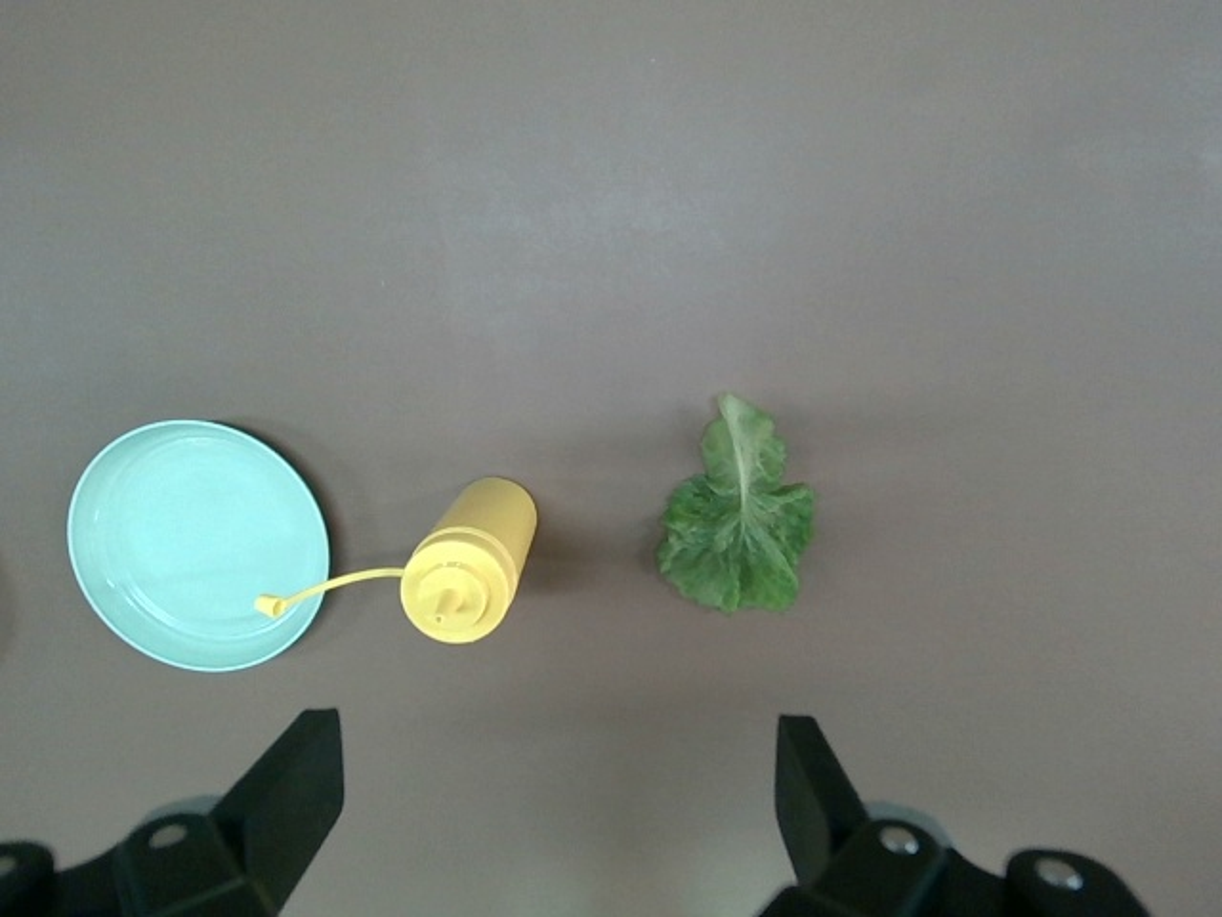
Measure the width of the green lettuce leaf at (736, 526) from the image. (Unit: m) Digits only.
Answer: 0.11
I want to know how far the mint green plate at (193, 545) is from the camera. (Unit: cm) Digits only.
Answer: 58
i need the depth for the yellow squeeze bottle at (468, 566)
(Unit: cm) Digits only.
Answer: 41
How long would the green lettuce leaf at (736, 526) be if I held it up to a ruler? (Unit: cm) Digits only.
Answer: 16
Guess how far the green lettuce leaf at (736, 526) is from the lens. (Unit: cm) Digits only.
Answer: 55
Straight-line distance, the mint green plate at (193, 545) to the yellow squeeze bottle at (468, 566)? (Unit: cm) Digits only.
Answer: 30
